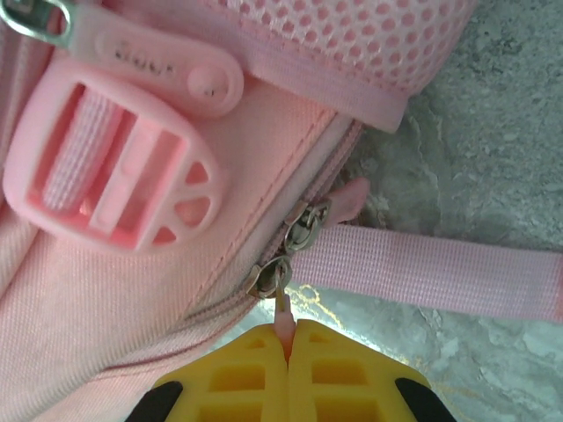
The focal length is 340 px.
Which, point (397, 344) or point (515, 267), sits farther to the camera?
point (397, 344)

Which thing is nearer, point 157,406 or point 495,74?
point 157,406

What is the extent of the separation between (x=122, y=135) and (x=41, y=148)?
0.01 metres

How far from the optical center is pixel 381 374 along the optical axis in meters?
0.06

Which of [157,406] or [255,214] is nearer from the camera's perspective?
[157,406]

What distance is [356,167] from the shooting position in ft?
0.44

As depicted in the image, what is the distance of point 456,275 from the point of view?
0.13 m

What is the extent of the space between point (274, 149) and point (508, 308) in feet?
0.35

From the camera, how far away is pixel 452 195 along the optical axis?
0.13m

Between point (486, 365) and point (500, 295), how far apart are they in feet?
0.11

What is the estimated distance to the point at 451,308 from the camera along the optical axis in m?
0.13

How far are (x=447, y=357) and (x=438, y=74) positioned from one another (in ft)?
0.36

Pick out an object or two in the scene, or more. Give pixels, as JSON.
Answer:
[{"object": "student bag", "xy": [114, 325]}]

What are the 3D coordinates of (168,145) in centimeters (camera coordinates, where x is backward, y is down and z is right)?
(-6.4, -1.2, -2.1)

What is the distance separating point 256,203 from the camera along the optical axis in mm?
81

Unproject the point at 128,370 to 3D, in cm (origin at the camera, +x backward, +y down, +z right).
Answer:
(-8.8, 4.1, -4.0)

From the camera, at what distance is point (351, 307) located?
0.15 m

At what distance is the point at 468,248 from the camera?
126 millimetres
